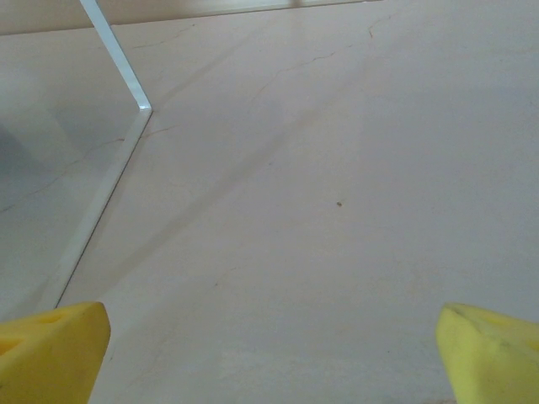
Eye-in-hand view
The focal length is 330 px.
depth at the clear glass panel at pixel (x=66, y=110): 31.6 cm
